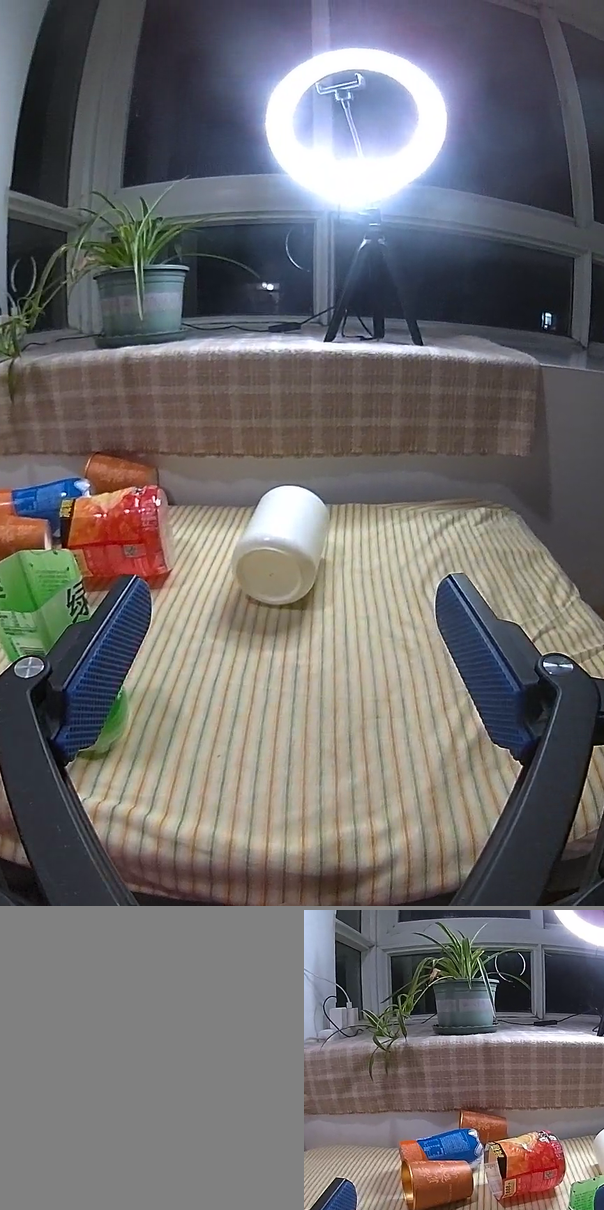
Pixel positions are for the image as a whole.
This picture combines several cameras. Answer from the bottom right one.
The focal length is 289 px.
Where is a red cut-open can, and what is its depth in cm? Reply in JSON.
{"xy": [528, 1170], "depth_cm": 35.3}
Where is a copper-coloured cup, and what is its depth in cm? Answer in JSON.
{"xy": [436, 1185], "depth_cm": 34.2}
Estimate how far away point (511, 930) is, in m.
1.077
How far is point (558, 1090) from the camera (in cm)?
53.1
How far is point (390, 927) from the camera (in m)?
1.056
